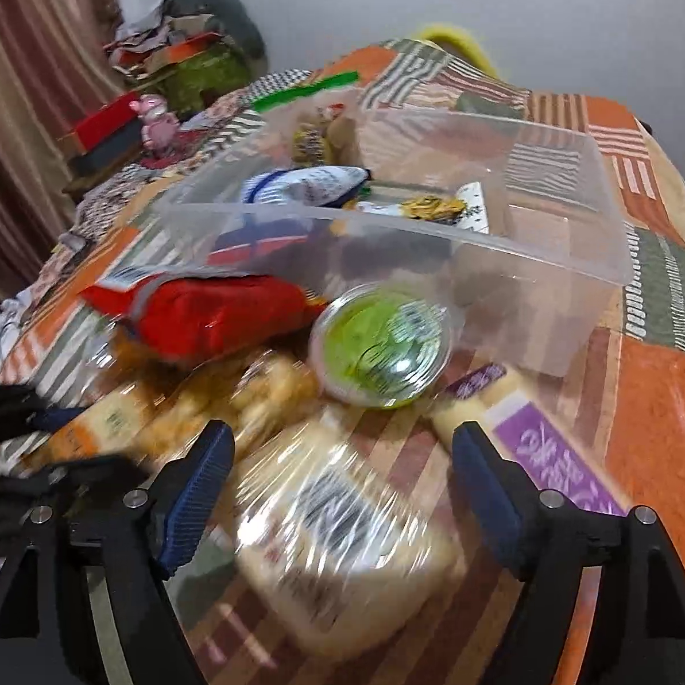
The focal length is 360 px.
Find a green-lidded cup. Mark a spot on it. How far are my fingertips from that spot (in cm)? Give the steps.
Where the fingertips would meet: pixel (343, 437), depth ≈ 12.9 cm
Green-lidded cup: pixel (380, 349), depth ≈ 13.6 cm
Forward = object depth − fingertip depth = 13.6 − 12.9 = 0.7 cm
Right of the fingertips ≈ 1.5 cm
Down from the fingertips ≈ -3.3 cm
Total distance = √(forward² + right² + down²) = √(0.7² + 1.5² + (-3.3)²) = 3.7 cm
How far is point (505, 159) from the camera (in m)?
0.21
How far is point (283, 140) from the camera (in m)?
0.24
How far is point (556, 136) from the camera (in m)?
0.18
